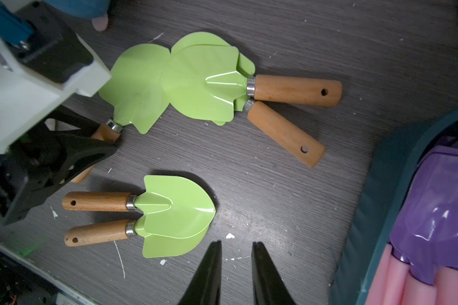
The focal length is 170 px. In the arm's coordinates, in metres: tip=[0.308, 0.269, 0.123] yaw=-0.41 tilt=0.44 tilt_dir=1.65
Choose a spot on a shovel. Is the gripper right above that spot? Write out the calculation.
Shovel: pixel (175, 204)
Going straight down, the gripper lands at: (262, 190)
Error right in the picture ≈ -0.108 m
Error up in the picture ≈ -0.022 m
Picture right, in the arm's axes = (cos(yaw), sin(yaw)) = (cos(-0.41), sin(-0.41)) = (0.917, -0.399)
Picture up, in the arm's axes = (-sin(yaw), cos(yaw)) = (0.399, 0.917)
Move = error right × picture right + error up × picture up = -0.108 × (0.917, -0.399) + (-0.022) × (0.399, 0.917) = (-0.108, 0.023) m
New position = tip + move = (0.308, 0.269) + (-0.108, 0.023) = (0.200, 0.292) m
Length of the move = √((-0.108)² + 0.023²) = 0.110 m
Lined up (within 0.02 m)? 0.110 ≥ 0.02, so no
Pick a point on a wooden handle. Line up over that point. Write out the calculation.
Wooden handle: pixel (293, 139)
Going straight down, the gripper lands at: (262, 190)
Error right in the picture ≈ 0.030 m
Error up in the picture ≈ 0.056 m
Picture right, in the arm's axes = (cos(yaw), sin(yaw)) = (cos(-0.41), sin(-0.41)) = (0.917, -0.399)
Picture up, in the arm's axes = (-sin(yaw), cos(yaw)) = (0.399, 0.917)
Move = error right × picture right + error up × picture up = 0.030 × (0.917, -0.399) + 0.056 × (0.399, 0.917) = (0.050, 0.039) m
New position = tip + move = (0.308, 0.269) + (0.050, 0.039) = (0.358, 0.308) m
Length of the move = √(0.050² + 0.039²) = 0.063 m
Lined up to begin with (within 0.02 m)? 0.063 ≥ 0.02, so no
